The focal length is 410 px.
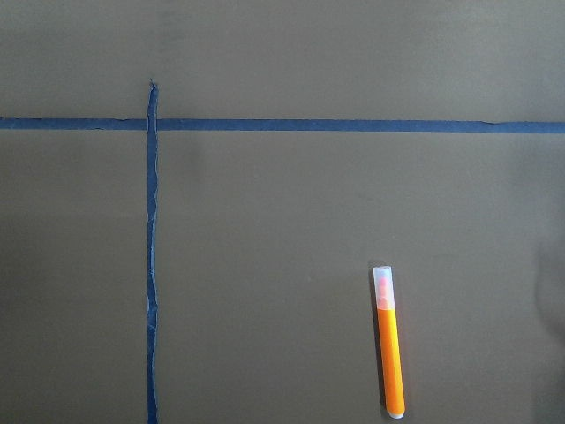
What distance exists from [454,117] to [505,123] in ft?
0.149

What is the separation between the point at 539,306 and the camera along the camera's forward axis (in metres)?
0.366

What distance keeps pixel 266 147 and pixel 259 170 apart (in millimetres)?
22

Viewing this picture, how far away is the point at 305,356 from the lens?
14.55 inches

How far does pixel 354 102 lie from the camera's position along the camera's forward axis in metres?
0.363

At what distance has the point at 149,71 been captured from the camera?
0.364 meters

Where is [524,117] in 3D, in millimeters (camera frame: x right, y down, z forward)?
(214, -85, 362)

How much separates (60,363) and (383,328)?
292 mm

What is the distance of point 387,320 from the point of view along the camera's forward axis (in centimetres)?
36.2

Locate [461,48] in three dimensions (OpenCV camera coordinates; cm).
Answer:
(15.7, -14.6, 36.1)

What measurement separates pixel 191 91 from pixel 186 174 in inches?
2.90

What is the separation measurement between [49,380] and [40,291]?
0.081m

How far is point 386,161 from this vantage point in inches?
14.35

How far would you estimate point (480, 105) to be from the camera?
1.188 feet

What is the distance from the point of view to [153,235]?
0.367 meters

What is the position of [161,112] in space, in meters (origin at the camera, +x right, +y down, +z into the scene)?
(-0.107, -0.090, 0.365)

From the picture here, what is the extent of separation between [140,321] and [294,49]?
27.9 centimetres

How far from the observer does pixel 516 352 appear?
0.368m
